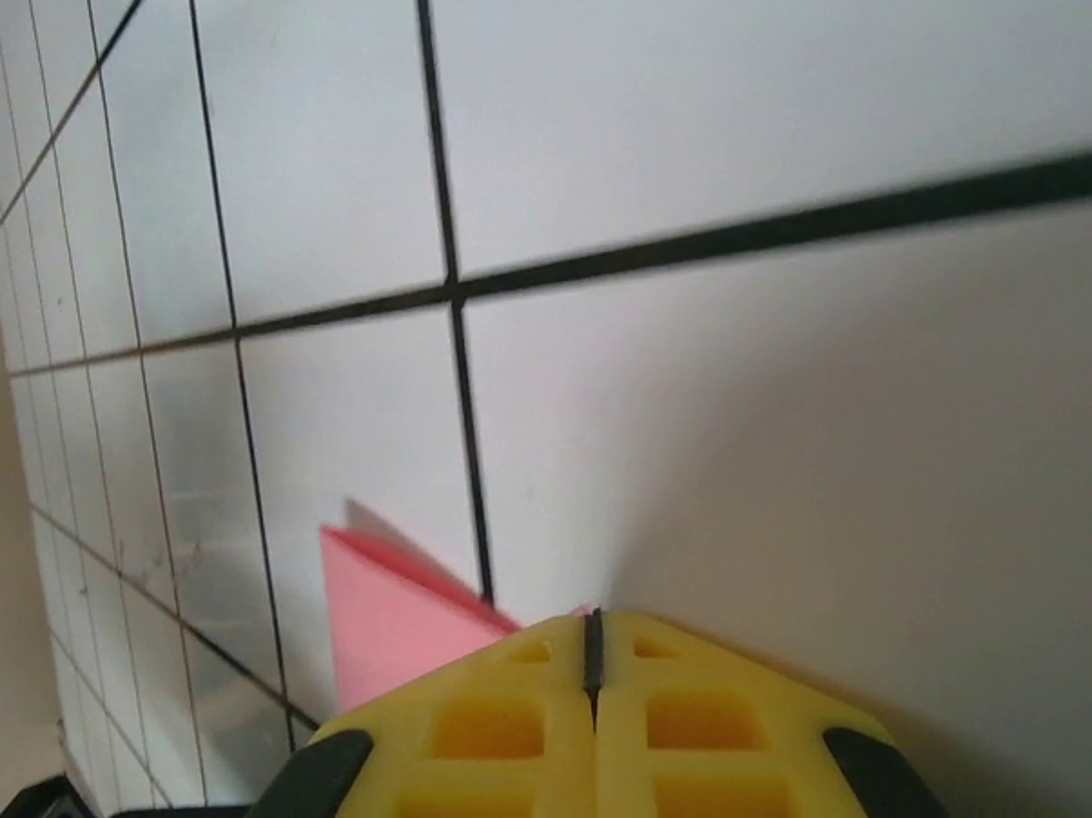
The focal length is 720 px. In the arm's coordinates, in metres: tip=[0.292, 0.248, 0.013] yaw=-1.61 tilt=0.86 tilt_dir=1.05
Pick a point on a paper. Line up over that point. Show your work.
Paper: at (390, 610)
Going straight down, the gripper lands at: (617, 644)
Error right in the image ≈ -0.054 m
Error up in the image ≈ -0.010 m (measured parallel to the ground, though from here the point appears above the landing spot)
Image right, in the arm's axes = (cos(yaw), sin(yaw)) = (cos(-1.61), sin(-1.61)) = (-0.039, -0.999)
Image up, in the arm's axes = (-sin(yaw), cos(yaw)) = (0.999, -0.039)
Move = error right * image right + error up * image up = -0.054 * (-0.039, -0.999) + (-0.010) * (0.999, -0.039) = (-0.008, 0.054) m
Target = tip + move = (0.292, 0.248) + (-0.008, 0.054) = (0.284, 0.302) m
Length of the move = sqrt((-0.008)^2 + 0.054^2) = 0.055 m
Already lined up (within 0.02 m)? 0.055 >= 0.02, so no
